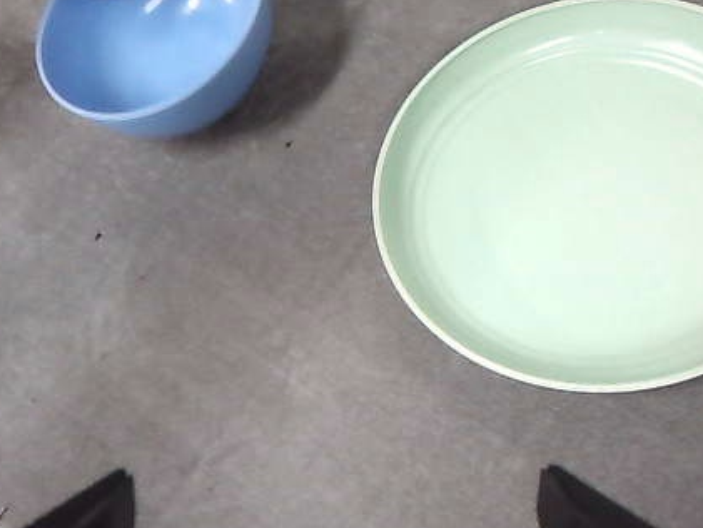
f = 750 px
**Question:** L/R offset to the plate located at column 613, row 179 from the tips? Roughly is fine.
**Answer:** right: 13 centimeters

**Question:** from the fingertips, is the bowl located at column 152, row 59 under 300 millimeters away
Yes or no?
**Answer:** no

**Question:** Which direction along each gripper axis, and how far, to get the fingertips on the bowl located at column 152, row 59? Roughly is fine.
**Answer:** left: 11 centimeters / up: 5 centimeters / forward: 38 centimeters

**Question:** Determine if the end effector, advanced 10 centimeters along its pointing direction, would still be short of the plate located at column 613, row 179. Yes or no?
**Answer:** yes

